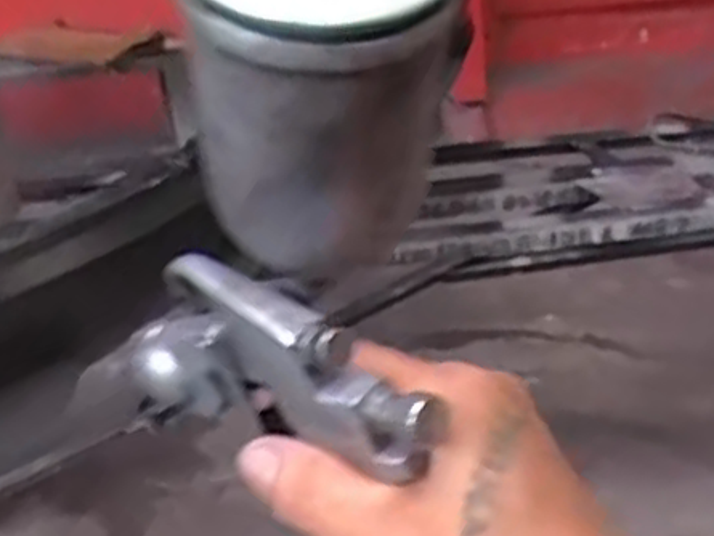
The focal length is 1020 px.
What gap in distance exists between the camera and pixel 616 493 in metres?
1.28

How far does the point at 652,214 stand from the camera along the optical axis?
3.162 feet

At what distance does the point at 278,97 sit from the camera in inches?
11.50

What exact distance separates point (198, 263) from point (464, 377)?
0.09 metres

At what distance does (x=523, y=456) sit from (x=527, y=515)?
0.02 m

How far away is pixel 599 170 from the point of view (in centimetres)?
104.5

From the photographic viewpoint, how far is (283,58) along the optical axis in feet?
0.92

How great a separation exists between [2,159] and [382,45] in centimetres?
82.3

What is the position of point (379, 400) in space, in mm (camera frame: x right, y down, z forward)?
(7, 38, 294)

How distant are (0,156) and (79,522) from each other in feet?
1.70

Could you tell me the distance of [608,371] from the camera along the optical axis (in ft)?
5.22

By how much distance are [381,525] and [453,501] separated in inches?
0.87

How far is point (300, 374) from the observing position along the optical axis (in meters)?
0.30

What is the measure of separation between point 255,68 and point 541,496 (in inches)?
5.68

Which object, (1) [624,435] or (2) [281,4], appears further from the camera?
(1) [624,435]

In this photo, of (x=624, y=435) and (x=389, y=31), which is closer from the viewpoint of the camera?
(x=389, y=31)

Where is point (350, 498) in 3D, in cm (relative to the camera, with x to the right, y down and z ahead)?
(-0.2, 6.8, 30.2)

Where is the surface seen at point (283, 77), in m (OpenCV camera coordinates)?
(-0.019, -0.052, 0.287)

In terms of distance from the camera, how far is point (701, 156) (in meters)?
1.09

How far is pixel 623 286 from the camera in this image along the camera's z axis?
1.82 m
